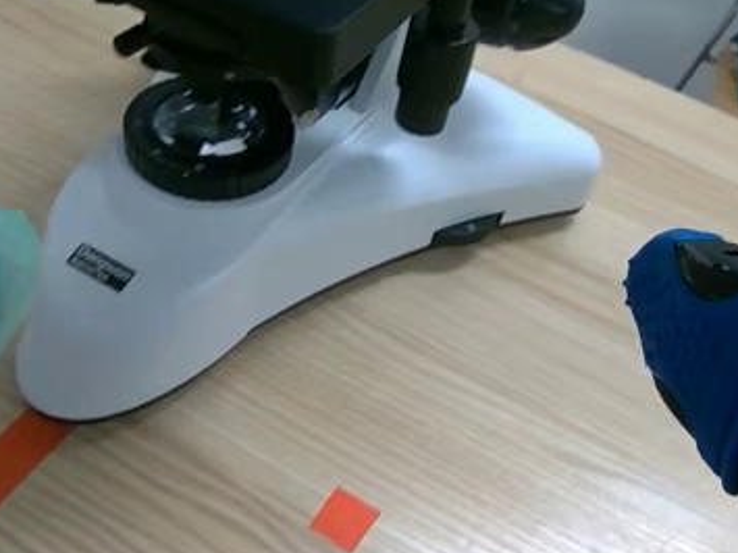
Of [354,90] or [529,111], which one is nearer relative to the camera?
[354,90]

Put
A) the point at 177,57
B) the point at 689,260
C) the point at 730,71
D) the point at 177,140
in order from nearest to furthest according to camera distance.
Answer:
1. the point at 689,260
2. the point at 177,57
3. the point at 177,140
4. the point at 730,71

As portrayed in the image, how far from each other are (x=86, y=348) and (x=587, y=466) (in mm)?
201

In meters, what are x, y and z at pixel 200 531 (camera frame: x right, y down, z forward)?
(-0.058, 0.089, 0.289)

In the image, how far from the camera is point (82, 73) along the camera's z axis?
1.461ft

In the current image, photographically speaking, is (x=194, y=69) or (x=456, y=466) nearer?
(x=194, y=69)

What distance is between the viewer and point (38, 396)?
0.961 ft

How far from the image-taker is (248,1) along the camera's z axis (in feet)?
0.607

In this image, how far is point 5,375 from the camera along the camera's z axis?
0.315 m

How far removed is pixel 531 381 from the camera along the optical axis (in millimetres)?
359

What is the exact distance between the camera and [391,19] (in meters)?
0.209

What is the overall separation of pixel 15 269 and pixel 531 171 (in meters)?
0.317

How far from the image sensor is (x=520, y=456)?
1.088 ft

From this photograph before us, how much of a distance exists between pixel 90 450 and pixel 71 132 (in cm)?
18.2

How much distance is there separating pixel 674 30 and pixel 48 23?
118.2 centimetres

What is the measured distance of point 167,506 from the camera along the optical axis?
293 millimetres

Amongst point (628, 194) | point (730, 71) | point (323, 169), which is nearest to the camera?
point (323, 169)

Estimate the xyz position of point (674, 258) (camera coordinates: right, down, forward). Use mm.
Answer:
(40, -2, 106)

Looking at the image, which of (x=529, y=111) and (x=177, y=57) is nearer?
(x=177, y=57)

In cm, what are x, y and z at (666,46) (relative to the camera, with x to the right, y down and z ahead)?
(52.3, -40.4, 139.5)

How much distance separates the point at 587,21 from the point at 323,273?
1.199 meters

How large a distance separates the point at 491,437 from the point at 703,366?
241 millimetres

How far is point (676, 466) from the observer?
34.1 cm
